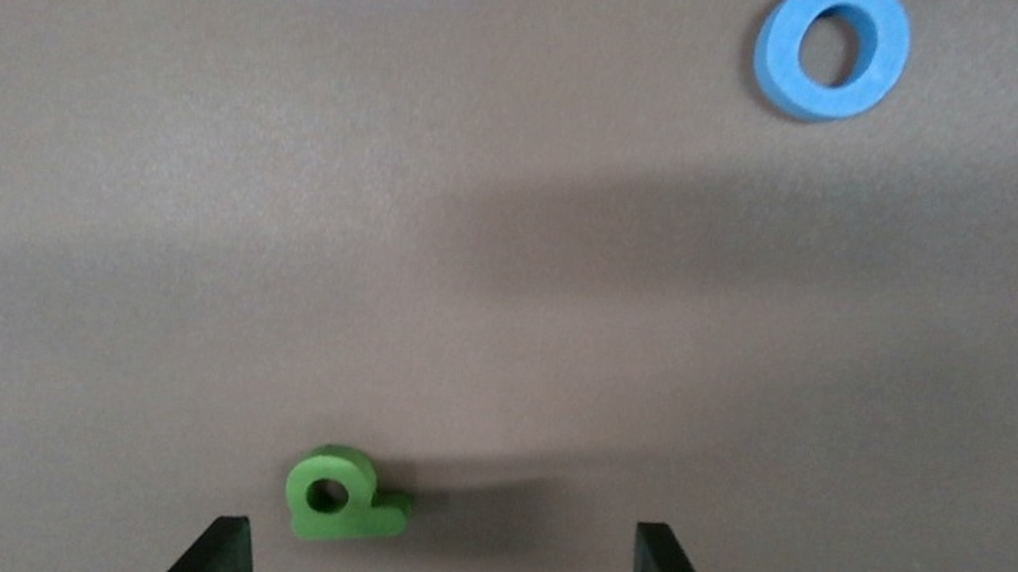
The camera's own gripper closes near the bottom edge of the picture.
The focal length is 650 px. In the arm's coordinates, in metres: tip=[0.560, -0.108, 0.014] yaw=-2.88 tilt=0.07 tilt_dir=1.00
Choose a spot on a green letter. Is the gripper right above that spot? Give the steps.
Green letter: pixel (340, 497)
Spot straight below the gripper: (452, 517)
Offset right in the picture ≈ -0.032 m
Offset up in the picture ≈ 0.005 m
Picture right, in the arm's axes = (cos(yaw), sin(yaw)) = (cos(-2.88), sin(-2.88)) = (-0.966, -0.259)
Picture up, in the arm's axes = (-sin(yaw), cos(yaw)) = (0.259, -0.966)
Move = offset right × picture right + offset up × picture up = -0.032 × (-0.966, -0.259) + 0.005 × (0.259, -0.966) = (0.032, 0.003) m
New position = tip + move = (0.560, -0.108) + (0.032, 0.003) = (0.592, -0.105) m
Distance to move = √(0.032² + 0.003²) = 0.032 m
Lined up (within 0.02 m)? 0.032 ≥ 0.02, so no
